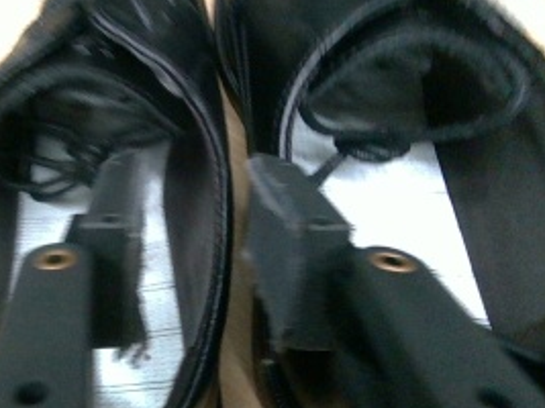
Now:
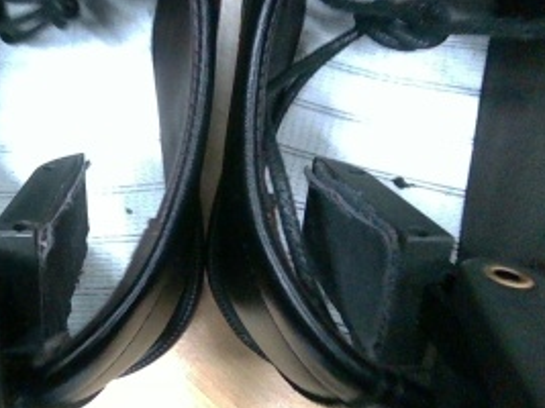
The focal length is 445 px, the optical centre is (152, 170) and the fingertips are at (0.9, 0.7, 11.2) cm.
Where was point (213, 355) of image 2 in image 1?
out of view
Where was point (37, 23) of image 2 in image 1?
[68, 184]
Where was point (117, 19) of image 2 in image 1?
[133, 181]
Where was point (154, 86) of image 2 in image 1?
[166, 237]
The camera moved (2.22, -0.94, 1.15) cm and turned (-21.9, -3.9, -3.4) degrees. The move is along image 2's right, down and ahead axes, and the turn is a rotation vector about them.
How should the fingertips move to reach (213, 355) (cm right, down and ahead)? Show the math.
Match in image 1: out of view, so can't triangulate
Depth by eye ≈ 16.1 cm
Right of the camera = (x - centre x) × depth / focal length = (213 - 152) × 16.1 / 445 = 2.2 cm
Down from the camera = (y - centre y) × depth / focal length = (355 - 170) × 16.1 / 445 = 6.7 cm
From the fingertips = (right, down, depth) - fingertips = (2.2, 6.7, 16.1) - (0.9, 0.7, 11.2) = (1.3, 6.0, 4.9) cm
Between the fingers? no
